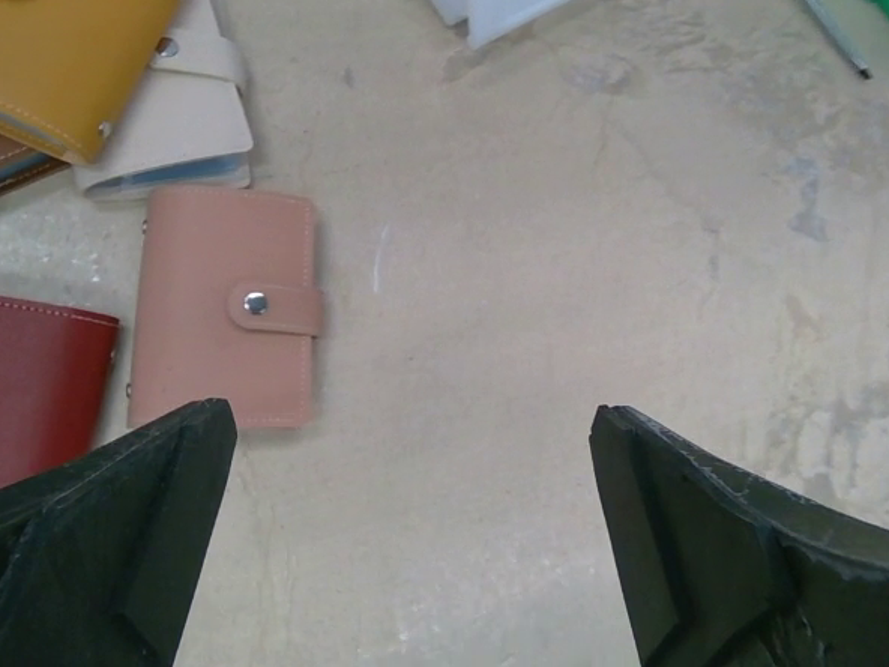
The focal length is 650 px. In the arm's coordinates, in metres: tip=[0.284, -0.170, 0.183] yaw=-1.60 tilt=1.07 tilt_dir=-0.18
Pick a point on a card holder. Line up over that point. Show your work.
Card holder: at (230, 313)
Spot straight below the gripper: (328, 433)
Offset right in the picture: about -0.046 m
Offset up in the picture: about 0.049 m
Picture right, in the arm's axes = (cos(yaw), sin(yaw)) = (cos(-1.60), sin(-1.60)) = (-0.029, -1.000)
Picture up, in the arm's axes = (-sin(yaw), cos(yaw)) = (1.000, -0.029)
Move = offset right * picture right + offset up * picture up = -0.046 * (-0.029, -1.000) + 0.049 * (1.000, -0.029) = (0.050, 0.045) m
Target = tip + move = (0.284, -0.170) + (0.050, 0.045) = (0.334, -0.125) m
Distance to move = sqrt(0.050^2 + 0.045^2) = 0.067 m
Lined up already (within 0.02 m)? 0.067 >= 0.02, so no
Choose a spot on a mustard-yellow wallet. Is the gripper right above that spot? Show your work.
Mustard-yellow wallet: at (21, 35)
Spot straight below the gripper: (328, 433)
Offset right in the picture: about -0.129 m
Offset up in the picture: about 0.145 m
Picture right, in the arm's axes = (cos(yaw), sin(yaw)) = (cos(-1.60), sin(-1.60)) = (-0.029, -1.000)
Picture up, in the arm's axes = (-sin(yaw), cos(yaw)) = (1.000, -0.029)
Move = offset right * picture right + offset up * picture up = -0.129 * (-0.029, -1.000) + 0.145 * (1.000, -0.029) = (0.149, 0.125) m
Target = tip + move = (0.284, -0.170) + (0.149, 0.125) = (0.433, -0.045) m
Distance to move = sqrt(0.149^2 + 0.125^2) = 0.194 m
Lined up (within 0.02 m)? 0.194 >= 0.02, so no
